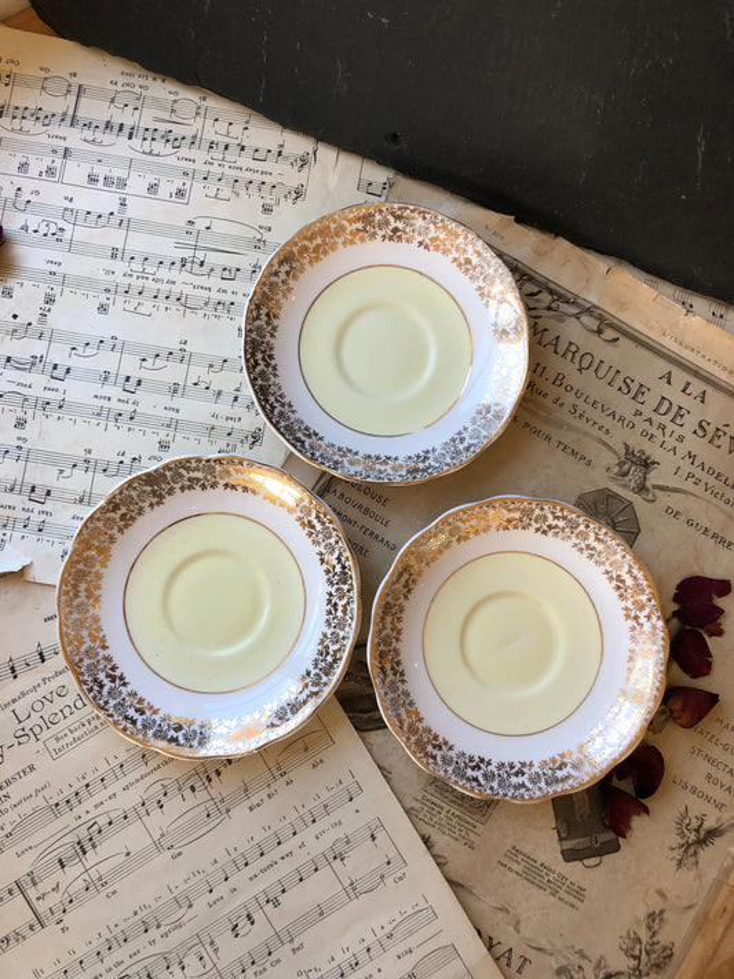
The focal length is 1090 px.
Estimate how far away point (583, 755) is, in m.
0.501
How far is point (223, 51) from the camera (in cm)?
52.9
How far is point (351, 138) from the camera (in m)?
0.536
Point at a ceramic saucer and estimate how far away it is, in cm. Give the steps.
Location: (210, 607)
Edges: (108, 718), (309, 492)
Apparent span = √((309 - 108)² + (718 - 492)²) = 302 px
Real span ≈ 14.1 cm
Distance from the camera = focal length · real span / apparent span = 1090 · 14.1 / 302 = 50.9 cm
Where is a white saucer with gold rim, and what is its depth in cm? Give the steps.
Location: (517, 649)
Edges: (478, 503), (558, 792)
Apparent span = √((558 - 478)² + (792 - 503)²) = 300 px
Real span ≈ 13.9 cm
Distance from the camera = focal length · real span / apparent span = 1090 · 13.9 / 300 = 50.5 cm
